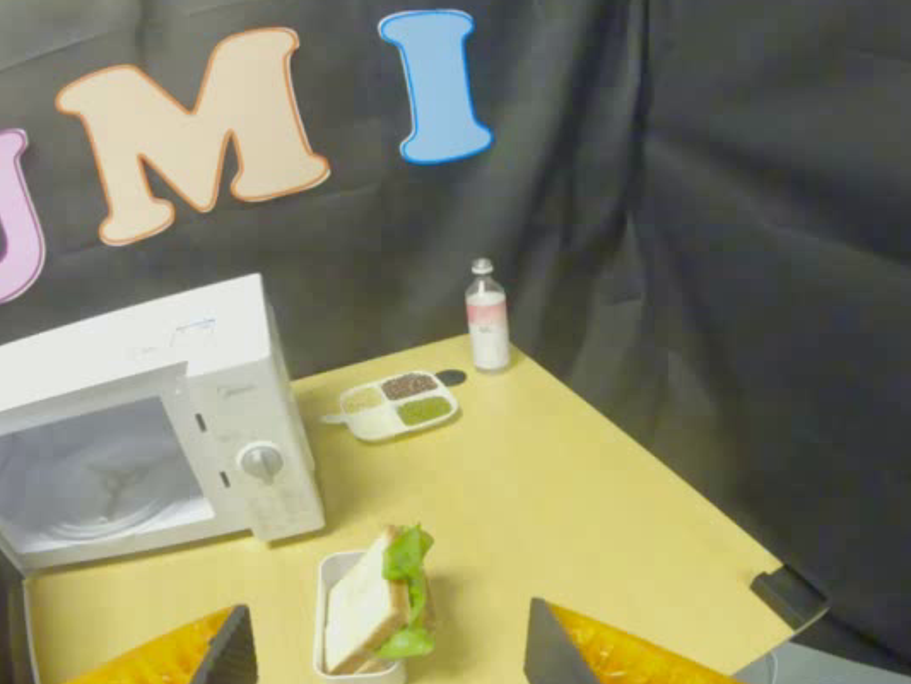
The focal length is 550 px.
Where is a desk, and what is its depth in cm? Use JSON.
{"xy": [587, 529], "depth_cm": 51.4}
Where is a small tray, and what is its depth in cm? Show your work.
Position in the image: (399, 406)
Opposite edges: (338, 422), (452, 391)
Span in pixels = √((452 − 338)² + (422 − 391)²) = 118 px
Physical span ≈ 17.2 cm
Depth = focal length × physical span ÷ span in pixels = 550 × 17.2 ÷ 118 = 80.2 cm
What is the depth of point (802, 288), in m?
0.653
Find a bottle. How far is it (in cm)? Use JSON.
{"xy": [487, 317], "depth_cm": 79.2}
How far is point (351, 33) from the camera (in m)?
0.648
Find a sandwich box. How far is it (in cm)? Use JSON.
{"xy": [370, 623], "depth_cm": 35.2}
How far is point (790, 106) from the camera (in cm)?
53.5
